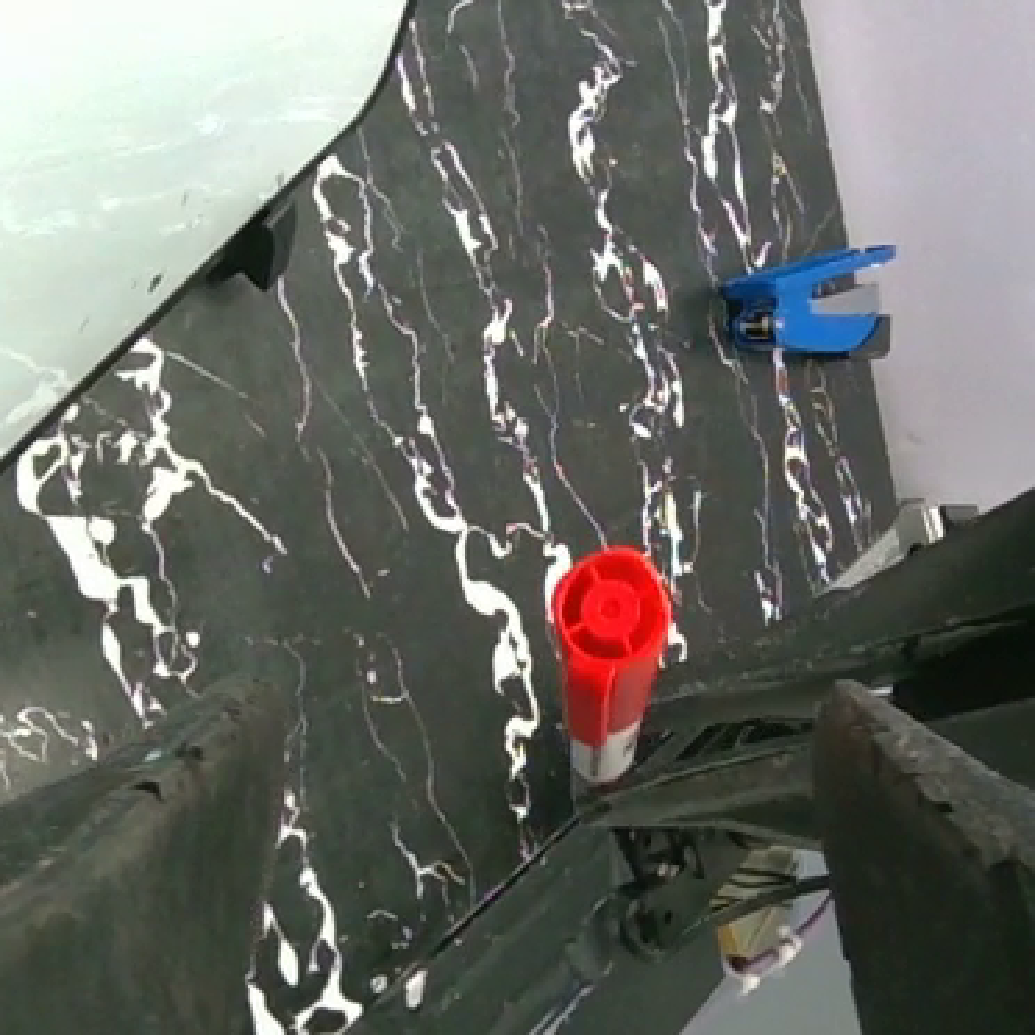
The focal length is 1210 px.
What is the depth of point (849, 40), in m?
0.698
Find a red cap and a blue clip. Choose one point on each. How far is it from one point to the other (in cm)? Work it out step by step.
Red cap: at (613, 613), depth ≈ 12.7 cm
Blue clip: at (802, 301), depth ≈ 61.6 cm
Gap across the image ≈ 18.0 cm
Depth gap = 61.6 − 12.7 = 48.9 cm
Straight-line distance = √(gap across the image² + depth gap²) = √(18.0² + 48.9²) = 52.1 cm
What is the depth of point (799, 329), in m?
0.615
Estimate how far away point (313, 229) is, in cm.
39.9
